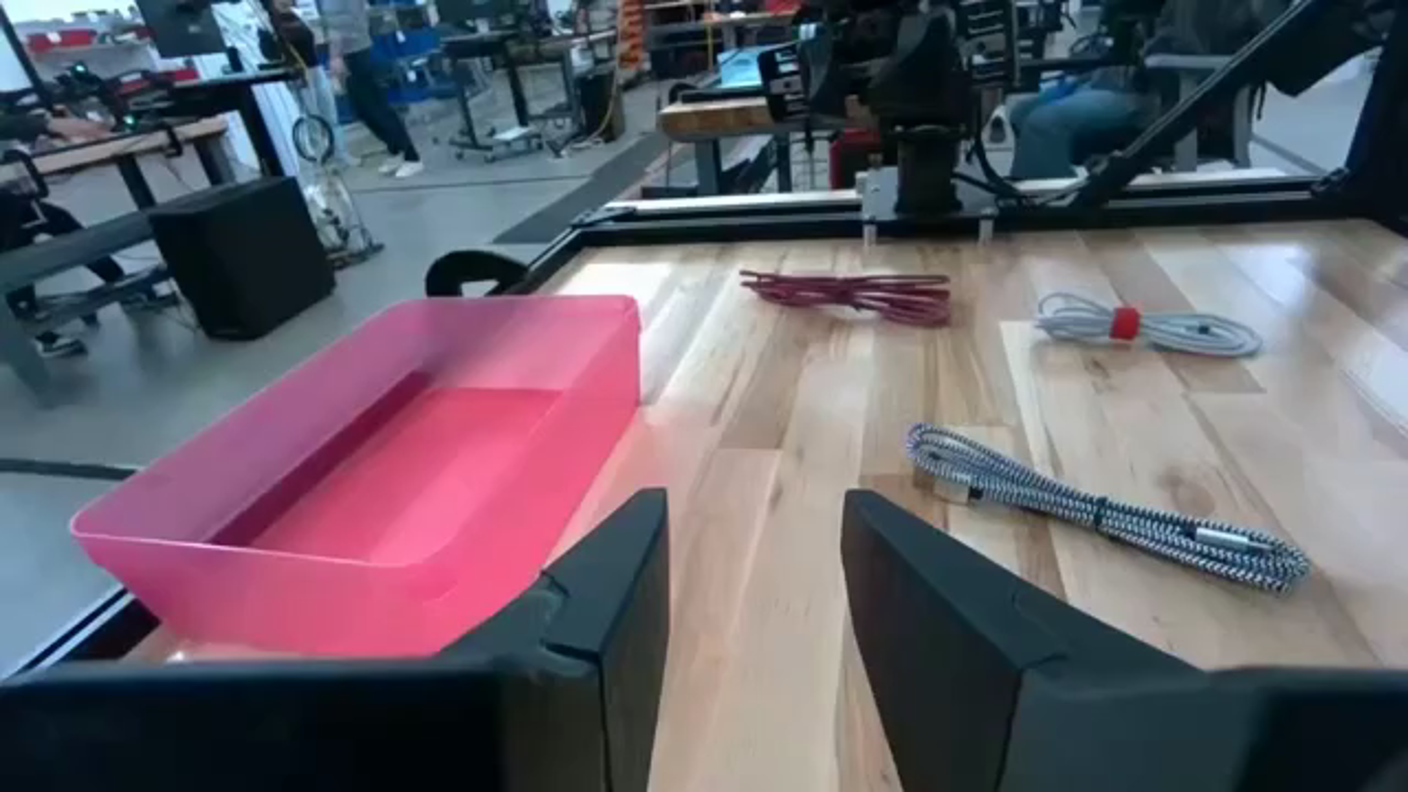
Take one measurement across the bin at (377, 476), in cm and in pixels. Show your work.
Real span ≈ 27.7 cm
Opposite edges: (172, 637), (639, 327)
Span in pixels = √((639 - 172)² + (637 - 327)²) = 561 px
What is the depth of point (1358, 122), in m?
0.58
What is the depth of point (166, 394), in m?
2.65
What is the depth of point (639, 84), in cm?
496.2
